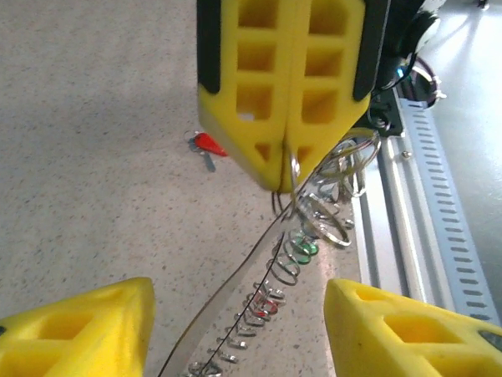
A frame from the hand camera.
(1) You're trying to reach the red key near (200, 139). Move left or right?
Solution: Left.
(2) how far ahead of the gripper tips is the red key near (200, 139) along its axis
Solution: Approx. 29.5 cm.
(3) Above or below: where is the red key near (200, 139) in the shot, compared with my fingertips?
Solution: Above.
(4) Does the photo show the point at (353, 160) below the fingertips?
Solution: No.
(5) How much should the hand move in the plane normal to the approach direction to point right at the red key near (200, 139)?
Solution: 4.8 cm left; 6.4 cm down.
